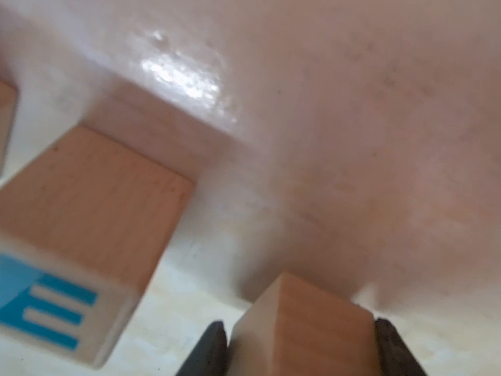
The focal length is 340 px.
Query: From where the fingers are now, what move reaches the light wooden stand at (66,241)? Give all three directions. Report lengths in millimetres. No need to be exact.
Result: 40 mm left, 49 mm up and 17 mm back
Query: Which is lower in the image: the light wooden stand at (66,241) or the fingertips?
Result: the fingertips
